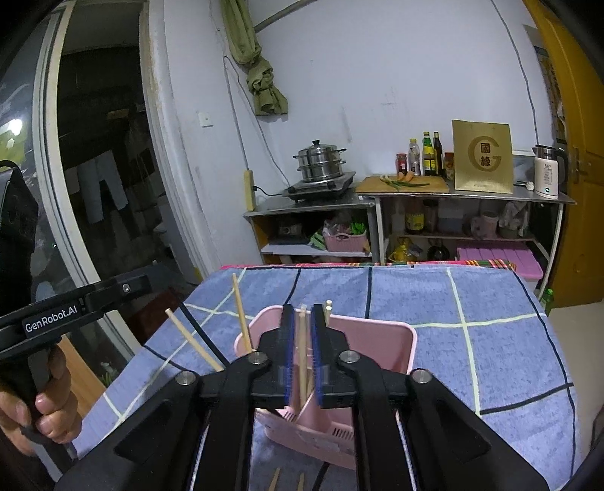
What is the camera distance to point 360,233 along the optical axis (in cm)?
113.3

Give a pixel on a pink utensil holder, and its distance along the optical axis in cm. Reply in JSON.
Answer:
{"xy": [378, 340], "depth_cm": 18.3}

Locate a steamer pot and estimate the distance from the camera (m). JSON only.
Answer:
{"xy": [321, 162], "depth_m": 1.167}

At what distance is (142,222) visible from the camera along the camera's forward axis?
110.53 inches

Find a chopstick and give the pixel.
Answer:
[302, 355]

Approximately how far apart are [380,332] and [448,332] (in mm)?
199

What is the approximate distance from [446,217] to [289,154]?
3.674ft

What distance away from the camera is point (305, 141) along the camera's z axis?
1455 millimetres

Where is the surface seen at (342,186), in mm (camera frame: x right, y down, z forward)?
(205, -323, 1082)

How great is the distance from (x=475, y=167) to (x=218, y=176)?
4.071ft

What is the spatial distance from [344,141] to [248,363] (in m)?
1.509

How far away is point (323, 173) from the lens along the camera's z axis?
1192 millimetres

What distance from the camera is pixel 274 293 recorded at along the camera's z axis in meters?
0.489

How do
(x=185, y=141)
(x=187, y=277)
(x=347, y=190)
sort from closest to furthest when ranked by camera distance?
(x=185, y=141)
(x=347, y=190)
(x=187, y=277)

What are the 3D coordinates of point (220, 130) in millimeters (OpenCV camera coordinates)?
(-444, -678, 1102)

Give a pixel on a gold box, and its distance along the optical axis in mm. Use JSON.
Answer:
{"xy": [483, 157], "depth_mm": 675}

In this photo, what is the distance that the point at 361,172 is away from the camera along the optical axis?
1392 millimetres

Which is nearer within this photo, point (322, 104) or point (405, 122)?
point (405, 122)

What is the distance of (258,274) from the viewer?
55.8 centimetres

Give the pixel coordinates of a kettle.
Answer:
(547,174)

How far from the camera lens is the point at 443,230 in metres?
1.183

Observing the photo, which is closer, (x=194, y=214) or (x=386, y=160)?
(x=194, y=214)
